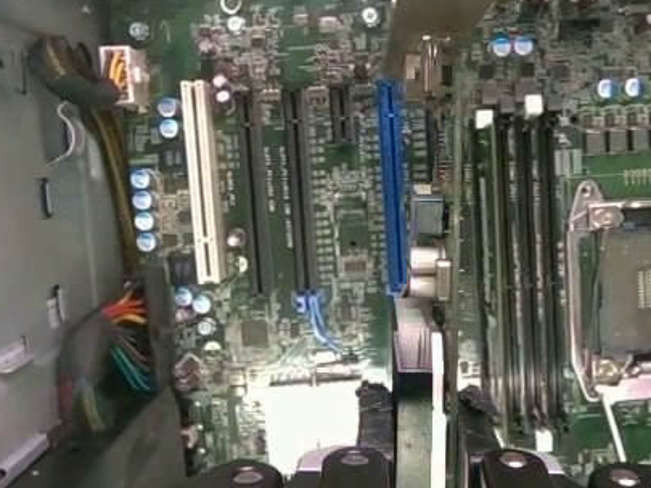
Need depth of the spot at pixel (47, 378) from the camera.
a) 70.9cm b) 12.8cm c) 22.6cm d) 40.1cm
c
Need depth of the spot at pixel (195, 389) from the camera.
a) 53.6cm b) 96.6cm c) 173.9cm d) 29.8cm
d
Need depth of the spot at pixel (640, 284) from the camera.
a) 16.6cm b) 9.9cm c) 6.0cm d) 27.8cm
d
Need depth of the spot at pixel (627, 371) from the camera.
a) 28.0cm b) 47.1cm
a
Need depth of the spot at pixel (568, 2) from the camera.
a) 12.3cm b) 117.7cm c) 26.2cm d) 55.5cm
c
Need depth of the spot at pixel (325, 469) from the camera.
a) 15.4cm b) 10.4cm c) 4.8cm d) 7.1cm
b
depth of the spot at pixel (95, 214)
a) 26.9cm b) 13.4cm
a
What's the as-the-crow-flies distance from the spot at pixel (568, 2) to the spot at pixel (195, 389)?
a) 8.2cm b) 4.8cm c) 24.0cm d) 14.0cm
c
